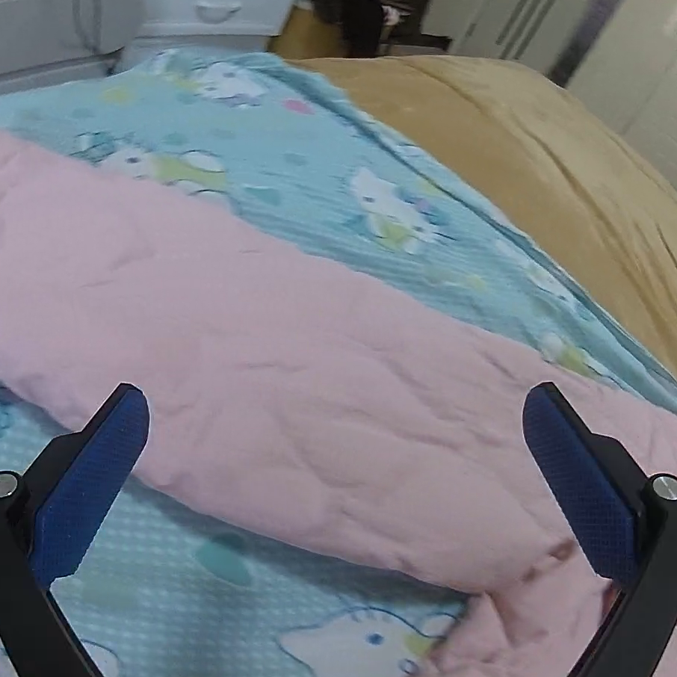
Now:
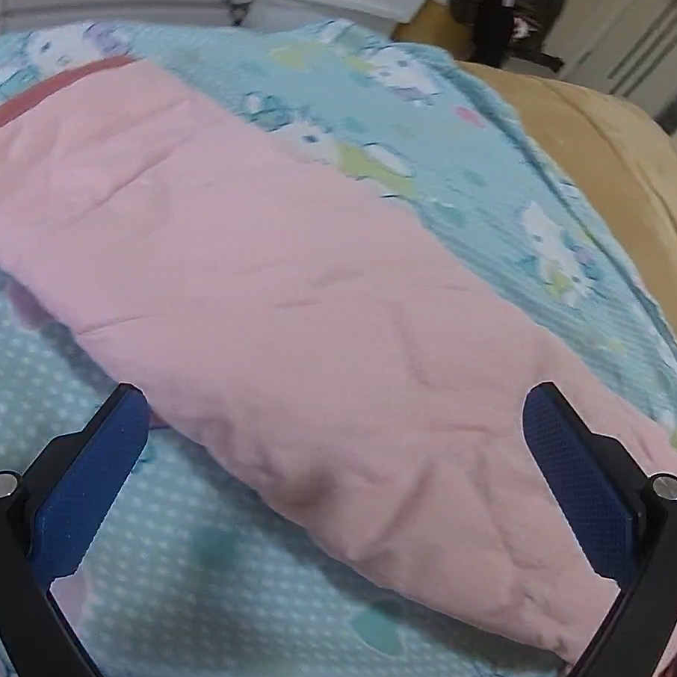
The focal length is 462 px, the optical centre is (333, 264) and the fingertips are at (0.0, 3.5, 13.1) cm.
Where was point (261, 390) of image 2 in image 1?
[84, 358]
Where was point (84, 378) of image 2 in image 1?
out of view
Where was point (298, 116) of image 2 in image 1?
[123, 144]
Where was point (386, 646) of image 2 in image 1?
[235, 577]
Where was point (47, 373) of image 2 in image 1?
out of view
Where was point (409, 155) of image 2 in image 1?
[225, 153]
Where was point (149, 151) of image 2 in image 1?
out of view
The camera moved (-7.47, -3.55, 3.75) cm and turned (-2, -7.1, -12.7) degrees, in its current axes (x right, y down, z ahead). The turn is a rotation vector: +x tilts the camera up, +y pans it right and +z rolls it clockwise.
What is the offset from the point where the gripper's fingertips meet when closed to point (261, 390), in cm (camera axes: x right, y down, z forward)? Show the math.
Match in image 1: (84, 358)
Lens distortion: too large to triangulate
Estimated depth ≈ 15.6 cm
Right of the camera ≈ -2.5 cm
Down from the camera ≈ 4.4 cm
Offset = (right, down, depth) − fingertips = (-2.5, 4.4, 15.6) − (0.0, 3.5, 13.1) = (-2.5, 0.9, 2.5) cm
Between the fingers? no
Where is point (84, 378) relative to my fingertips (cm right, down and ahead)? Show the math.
Match in image 1: out of view, so can't triangulate
Estimated depth ≈ 15.2 cm
Right of the camera ≈ -9.4 cm
Down from the camera ≈ 4.3 cm
Offset = (right, down, depth) − fingertips = (-9.4, 4.3, 15.2) − (0.0, 3.5, 13.1) = (-9.4, 0.8, 2.1) cm
Between the fingers? no
